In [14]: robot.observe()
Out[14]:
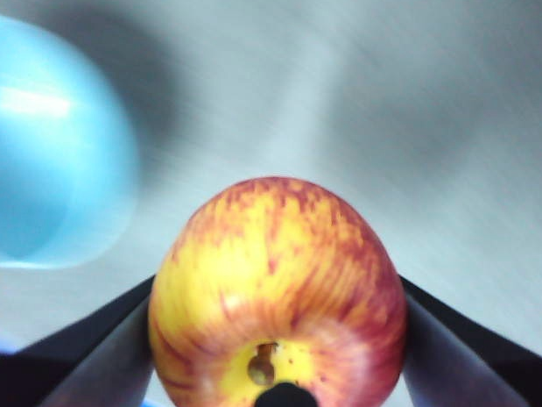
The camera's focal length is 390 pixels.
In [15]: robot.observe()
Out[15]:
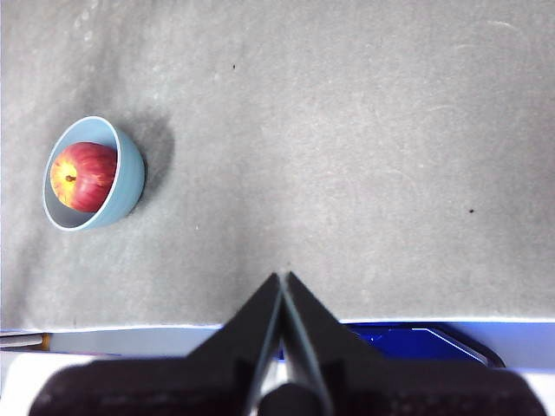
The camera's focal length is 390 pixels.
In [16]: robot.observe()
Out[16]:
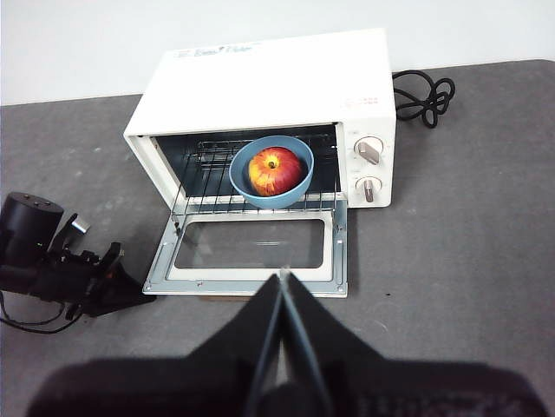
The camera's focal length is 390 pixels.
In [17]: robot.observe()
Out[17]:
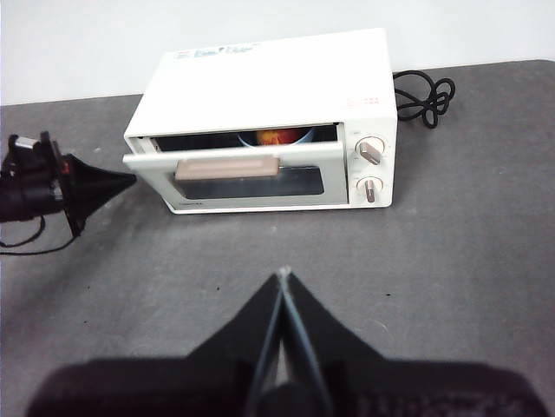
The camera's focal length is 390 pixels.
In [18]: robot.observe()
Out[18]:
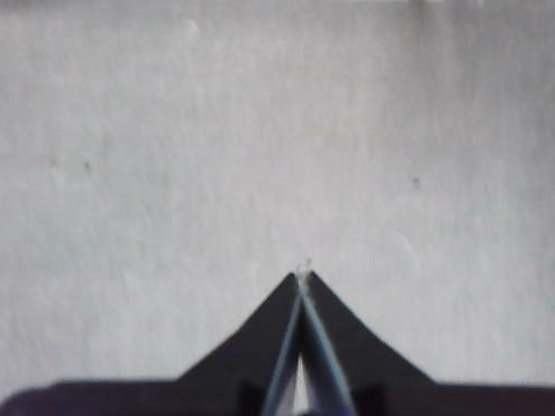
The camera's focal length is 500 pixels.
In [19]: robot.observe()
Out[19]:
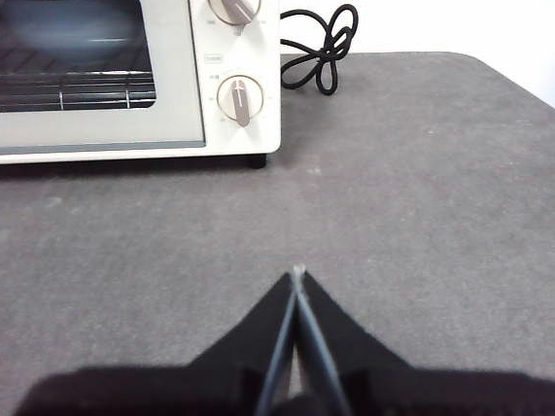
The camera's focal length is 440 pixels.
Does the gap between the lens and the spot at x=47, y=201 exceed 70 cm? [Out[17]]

No

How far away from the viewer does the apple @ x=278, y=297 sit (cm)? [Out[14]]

8.4

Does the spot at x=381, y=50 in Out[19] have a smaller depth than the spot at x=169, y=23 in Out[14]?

No

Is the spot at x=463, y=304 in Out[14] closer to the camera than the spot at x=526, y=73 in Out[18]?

Yes

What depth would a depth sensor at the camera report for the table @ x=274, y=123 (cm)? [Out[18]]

38.2

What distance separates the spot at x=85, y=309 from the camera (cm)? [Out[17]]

59.7

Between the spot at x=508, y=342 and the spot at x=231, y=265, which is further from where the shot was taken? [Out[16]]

spot at x=231, y=265

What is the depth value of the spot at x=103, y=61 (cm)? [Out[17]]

89.6

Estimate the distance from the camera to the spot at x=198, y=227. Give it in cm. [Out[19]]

34.2

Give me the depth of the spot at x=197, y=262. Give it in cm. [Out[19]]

30.8

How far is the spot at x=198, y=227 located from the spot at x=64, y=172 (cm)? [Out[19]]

15.2

